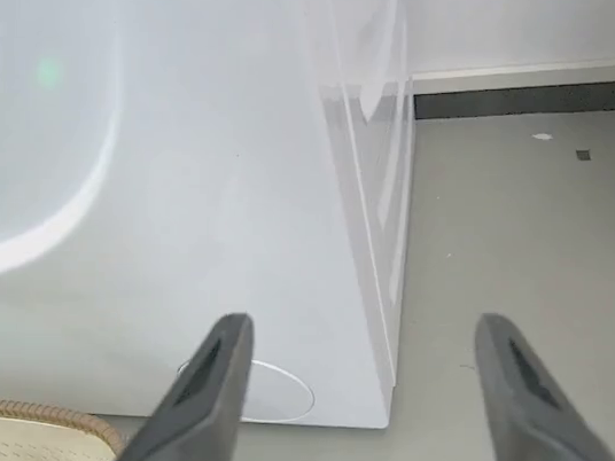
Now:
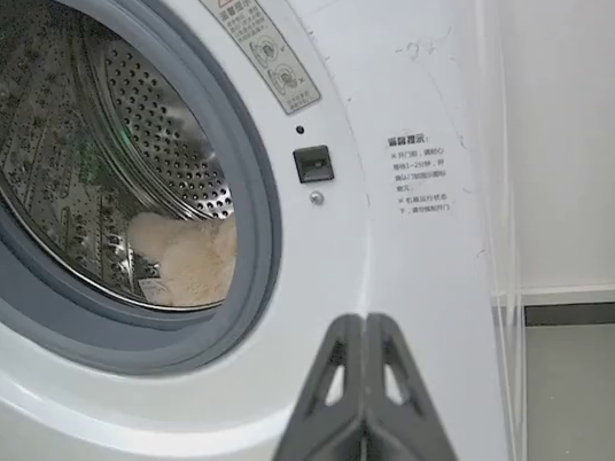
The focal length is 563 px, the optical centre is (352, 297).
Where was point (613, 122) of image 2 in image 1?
out of view
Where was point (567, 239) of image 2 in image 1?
[465, 4]
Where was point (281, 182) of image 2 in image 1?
out of view
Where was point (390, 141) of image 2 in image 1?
out of view
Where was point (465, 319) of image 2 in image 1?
[260, 53]
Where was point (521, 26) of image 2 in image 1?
out of view
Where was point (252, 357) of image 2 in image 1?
out of view
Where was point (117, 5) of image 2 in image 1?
out of view
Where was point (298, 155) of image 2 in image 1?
out of view
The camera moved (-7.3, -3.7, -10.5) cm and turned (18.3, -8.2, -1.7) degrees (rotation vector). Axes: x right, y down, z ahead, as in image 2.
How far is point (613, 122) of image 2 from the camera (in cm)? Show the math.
In image 1: out of view, so can't triangulate
Estimated depth ≈ 73.9 cm
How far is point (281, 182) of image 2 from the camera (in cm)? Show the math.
In image 1: out of view, so can't triangulate
Estimated depth ≈ 36.3 cm
